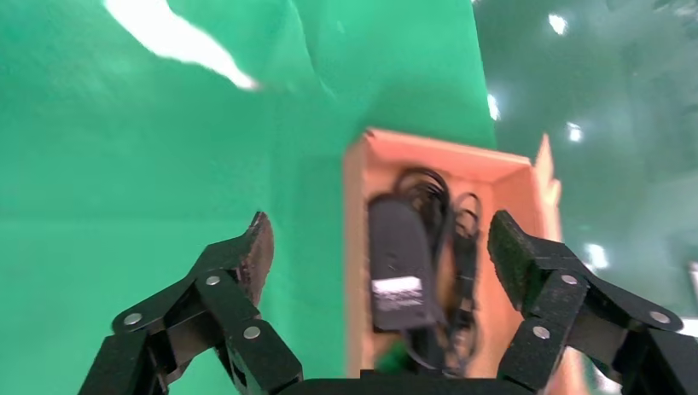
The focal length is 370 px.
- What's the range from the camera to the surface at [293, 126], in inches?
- It's 12.2in away.
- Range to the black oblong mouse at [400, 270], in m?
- I'd say 0.292m.
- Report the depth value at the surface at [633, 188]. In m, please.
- The surface at [633, 188] sits about 1.641m away.
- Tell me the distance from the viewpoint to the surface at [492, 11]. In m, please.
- Maybe 1.554m.
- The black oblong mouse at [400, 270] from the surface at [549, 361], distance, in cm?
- I'd say 22.0cm.
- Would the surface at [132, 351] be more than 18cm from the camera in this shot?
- No
